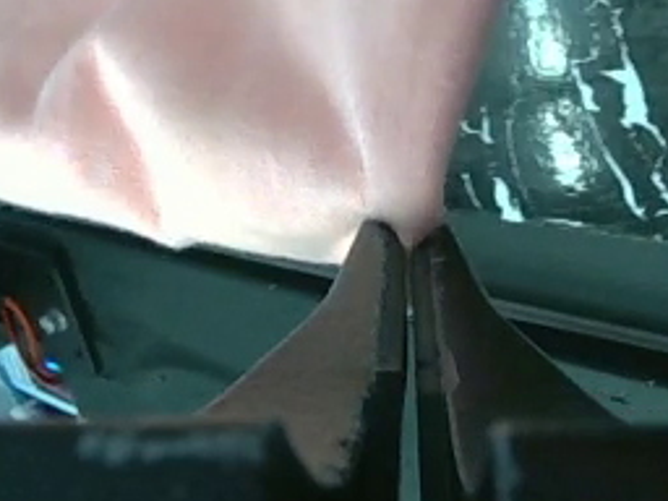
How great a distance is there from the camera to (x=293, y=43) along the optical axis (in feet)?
0.536

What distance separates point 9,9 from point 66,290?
30.4 centimetres

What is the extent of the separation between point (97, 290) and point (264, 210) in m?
0.355

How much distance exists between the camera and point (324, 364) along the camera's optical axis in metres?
0.095

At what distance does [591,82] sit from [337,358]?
168 mm

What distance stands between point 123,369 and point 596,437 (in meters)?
0.497

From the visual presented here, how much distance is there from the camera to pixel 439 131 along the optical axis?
13.9cm

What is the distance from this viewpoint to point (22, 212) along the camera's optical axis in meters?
0.530

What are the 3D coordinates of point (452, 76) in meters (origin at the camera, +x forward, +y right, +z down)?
(0.139, 0.016, -0.024)

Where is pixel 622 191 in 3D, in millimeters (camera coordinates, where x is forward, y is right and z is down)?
(253, 73, -15)

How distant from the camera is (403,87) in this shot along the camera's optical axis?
140mm

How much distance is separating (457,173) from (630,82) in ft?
0.226

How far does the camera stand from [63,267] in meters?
0.507

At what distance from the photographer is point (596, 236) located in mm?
269

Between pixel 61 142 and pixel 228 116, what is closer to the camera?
pixel 228 116

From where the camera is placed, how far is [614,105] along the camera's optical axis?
24.2 centimetres

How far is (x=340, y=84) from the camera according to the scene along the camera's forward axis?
0.495 feet

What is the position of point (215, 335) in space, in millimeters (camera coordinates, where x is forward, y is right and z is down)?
(436, -48, 34)

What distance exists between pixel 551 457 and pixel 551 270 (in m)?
0.259
